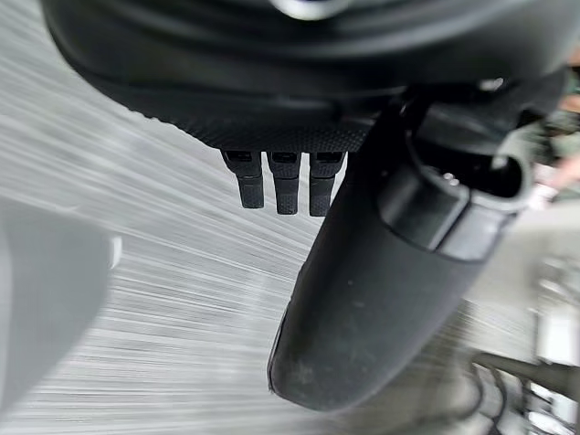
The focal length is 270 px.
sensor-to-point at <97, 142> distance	56.4 centimetres
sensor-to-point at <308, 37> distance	4.2 centimetres
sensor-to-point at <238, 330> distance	75.9 centimetres
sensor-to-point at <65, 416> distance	50.8 centimetres
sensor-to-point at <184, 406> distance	65.4 centimetres
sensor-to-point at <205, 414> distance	68.6 centimetres
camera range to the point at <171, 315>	64.4 centimetres
